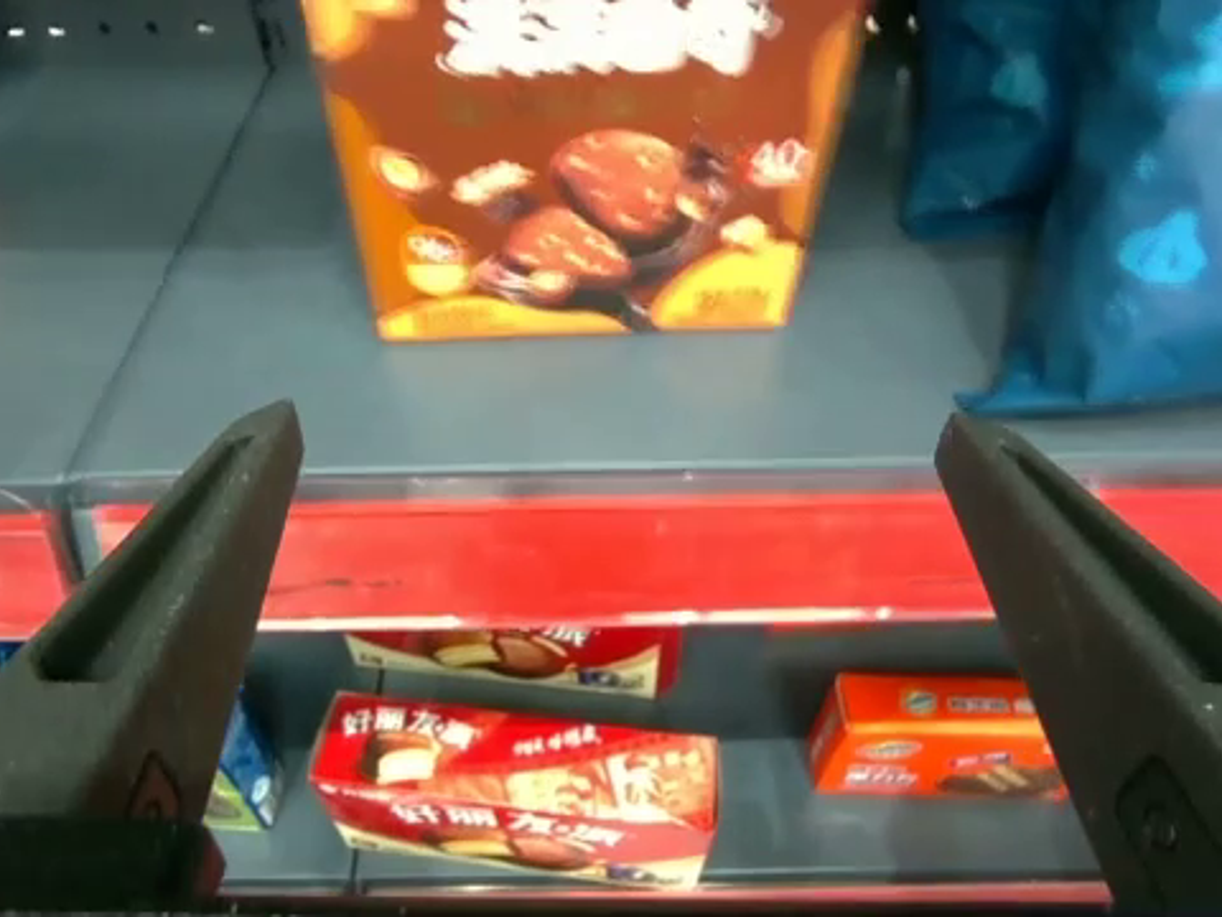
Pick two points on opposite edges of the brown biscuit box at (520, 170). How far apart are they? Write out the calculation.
True size ≈ 13.0 cm
Edges: (342, 170), (826, 170)
Size in the image = 826 - 342 = 484 px
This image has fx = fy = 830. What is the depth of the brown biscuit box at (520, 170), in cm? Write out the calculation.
Depth = focal length * true size / size in the image = 830 * 13.0 / 484 = 22.3 cm
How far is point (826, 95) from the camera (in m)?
0.21
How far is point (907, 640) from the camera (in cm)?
61.8
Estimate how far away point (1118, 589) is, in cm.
8.6
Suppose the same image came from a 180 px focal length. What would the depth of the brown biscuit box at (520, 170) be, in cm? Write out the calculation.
Depth = focal length * true size / size in the image = 180 * 13.0 / 484 = 4.8 cm
